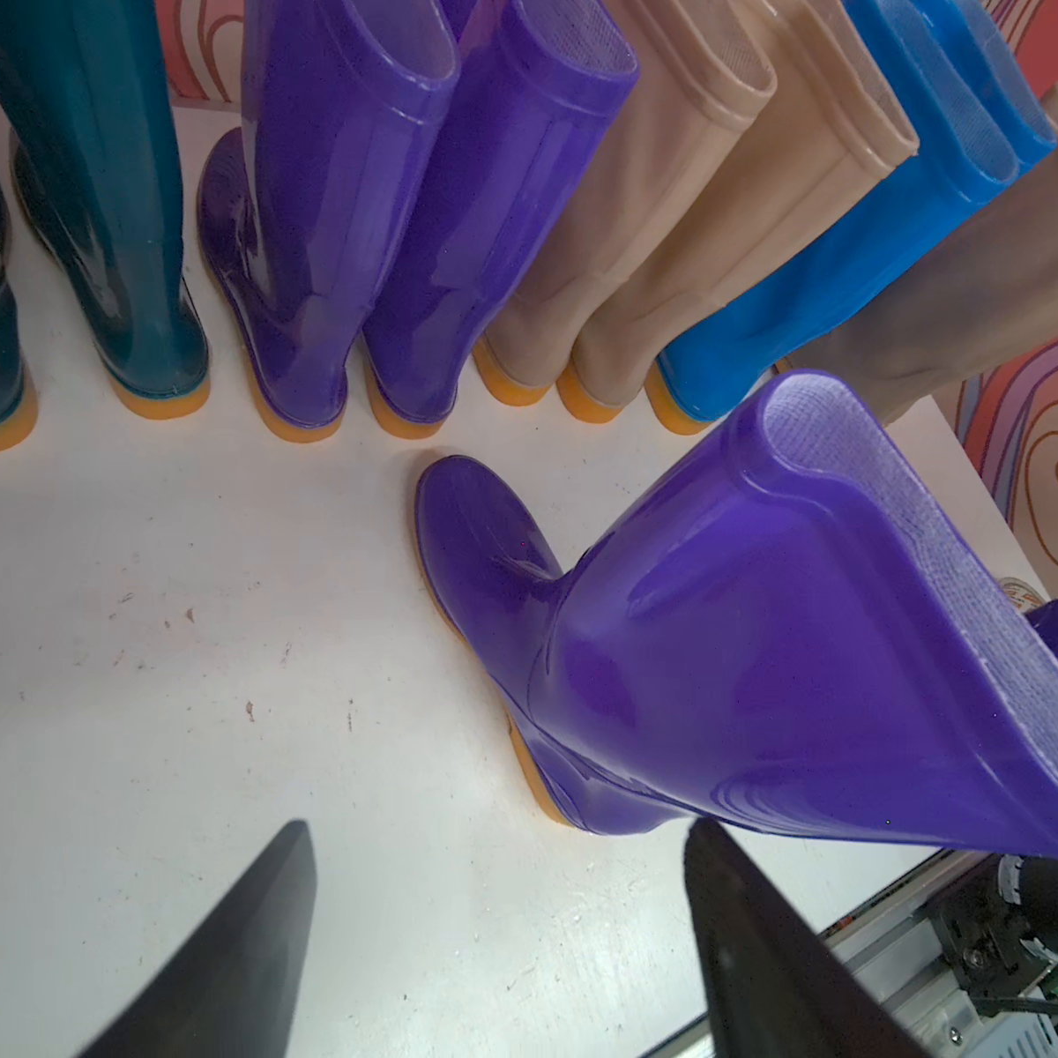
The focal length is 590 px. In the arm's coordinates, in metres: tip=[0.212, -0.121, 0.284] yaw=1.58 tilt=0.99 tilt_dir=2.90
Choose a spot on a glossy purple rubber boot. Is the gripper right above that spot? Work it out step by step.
Glossy purple rubber boot: pixel (799, 553)
Spot straight below the gripper: (325, 847)
Gap right in the picture ≈ 0.107 m
Gap up in the picture ≈ 0.075 m
Picture right, in the arm's axes = (cos(yaw), sin(yaw)) = (cos(1.58), sin(1.58)) = (-0.009, 1.000)
Picture up, in the arm's axes = (-sin(yaw), cos(yaw)) = (-1.000, -0.009)
Move = gap right * picture right + gap up * picture up = 0.107 * (-0.009, 1.000) + 0.075 * (-1.000, -0.009) = (-0.076, 0.106) m
New position = tip + move = (0.212, -0.121) + (-0.076, 0.106) = (0.136, -0.015) m
Distance to move = sqrt((-0.076)^2 + 0.106^2) = 0.130 m
Lined up (within 0.02 m)? 0.130 >= 0.02, so no
